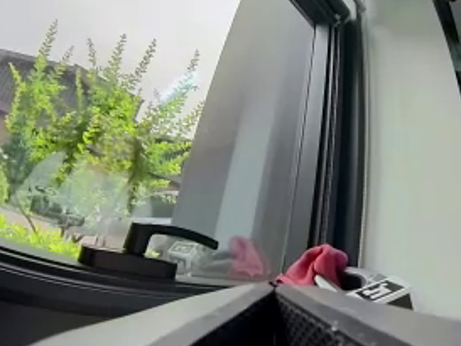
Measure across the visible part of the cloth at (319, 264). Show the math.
Physical size ≈ 9.9 cm
Opposite edges: (293, 264), (347, 266)
Size in the image = √((347 − 293)² + (266 − 264)²) = 54 px
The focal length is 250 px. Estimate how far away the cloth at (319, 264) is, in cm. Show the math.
Distance = focal length × physical size ÷ size in the image = 250 × 9.9 ÷ 54 = 45.8 cm
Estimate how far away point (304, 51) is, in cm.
73.2
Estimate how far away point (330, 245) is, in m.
0.48
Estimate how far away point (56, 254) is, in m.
0.22
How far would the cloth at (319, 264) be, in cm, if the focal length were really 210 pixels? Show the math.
Distance = focal length × physical size ÷ size in the image = 210 × 9.9 ÷ 54 = 38.5 cm
